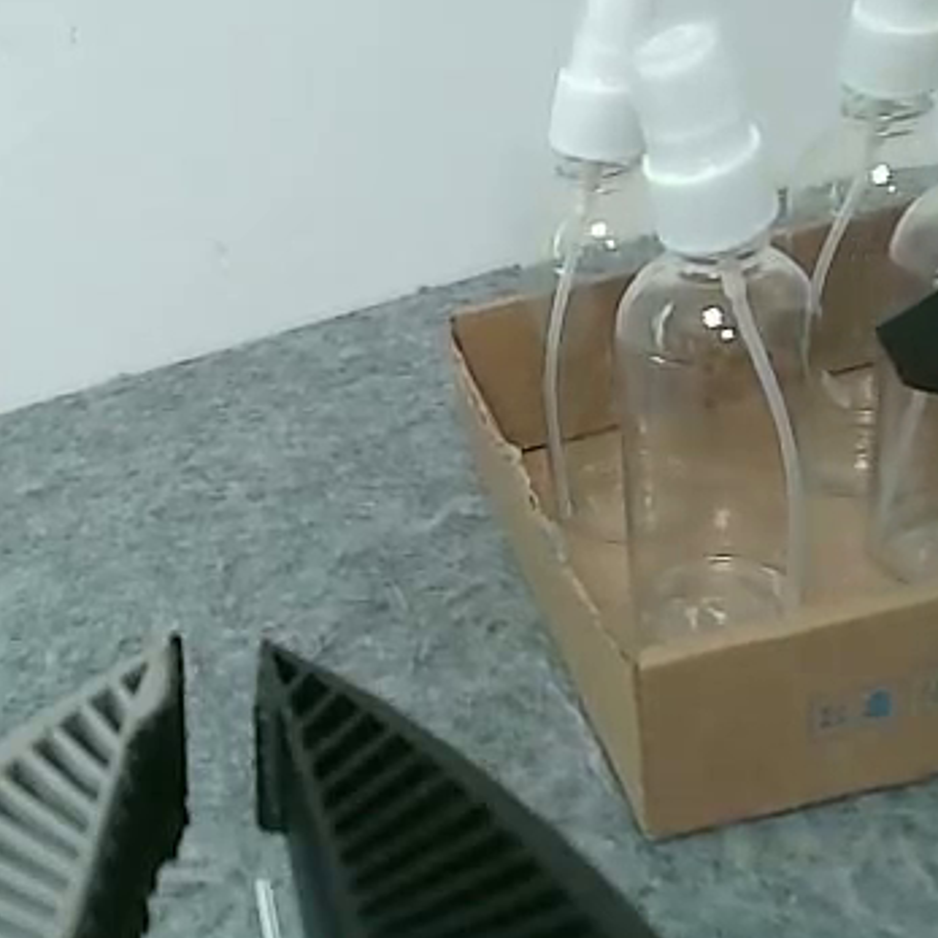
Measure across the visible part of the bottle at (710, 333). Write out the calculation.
Real span ≈ 4.0 cm
Opposite edges: (617, 333), (804, 333)
Apparent span = 804 - 617 = 187 px
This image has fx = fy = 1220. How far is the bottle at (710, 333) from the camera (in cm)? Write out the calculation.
Depth = focal length * real span / apparent span = 1220 * 4.0 / 187 = 26.1 cm
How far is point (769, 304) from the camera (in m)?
0.252
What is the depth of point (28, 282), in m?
0.462
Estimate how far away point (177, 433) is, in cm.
44.4
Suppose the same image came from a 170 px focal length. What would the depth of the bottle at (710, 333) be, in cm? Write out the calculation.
Depth = focal length * real span / apparent span = 170 * 4.0 / 187 = 3.6 cm
